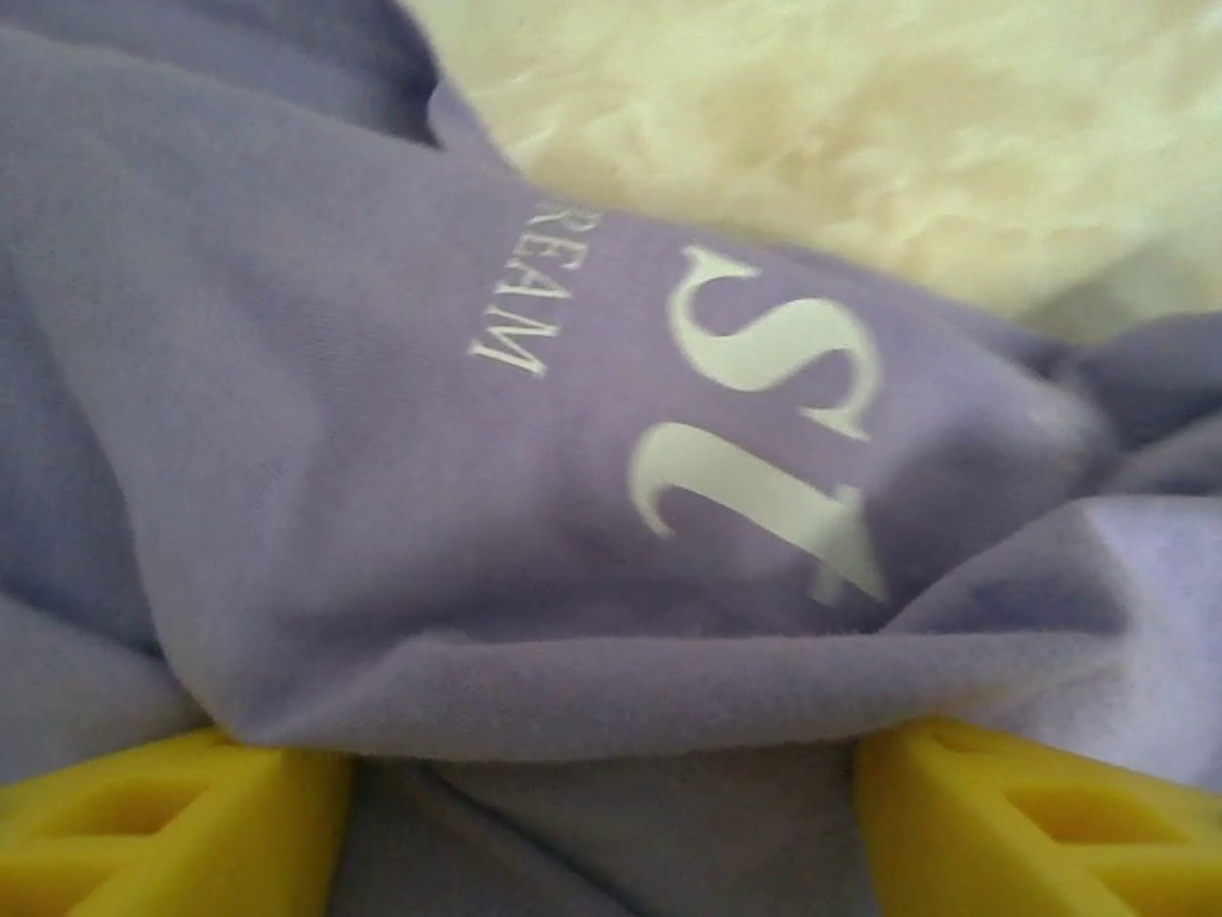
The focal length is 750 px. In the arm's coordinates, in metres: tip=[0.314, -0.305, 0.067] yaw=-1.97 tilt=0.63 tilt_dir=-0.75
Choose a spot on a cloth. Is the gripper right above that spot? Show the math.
Cloth: at (569, 514)
Where the gripper would land: (604, 739)
Error right in the image ≈ -0.006 m
Error up in the image ≈ 0.028 m
Image right, in the arm's axes = (cos(yaw), sin(yaw)) = (cos(-1.97), sin(-1.97)) = (-0.389, -0.921)
Image up, in the arm's axes = (-sin(yaw), cos(yaw)) = (0.921, -0.389)
Move = error right * image right + error up * image up = -0.006 * (-0.389, -0.921) + 0.028 * (0.921, -0.389) = (0.028, -0.005) m
Target = tip + move = (0.314, -0.305) + (0.028, -0.005) = (0.342, -0.310) m
Distance to move = sqrt(0.028^2 + (-0.005)^2) = 0.028 m
Lined up (within 0.02 m)? 0.028 >= 0.02, so no
